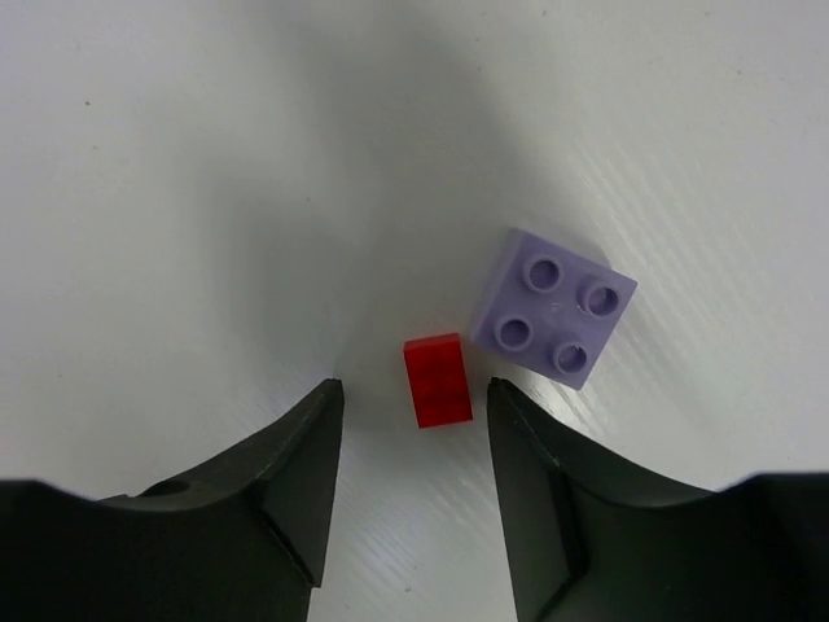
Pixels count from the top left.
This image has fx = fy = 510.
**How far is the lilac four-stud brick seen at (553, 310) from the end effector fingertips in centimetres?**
4.8 centimeters

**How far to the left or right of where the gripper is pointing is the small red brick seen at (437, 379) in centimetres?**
Right by 0.6 centimeters

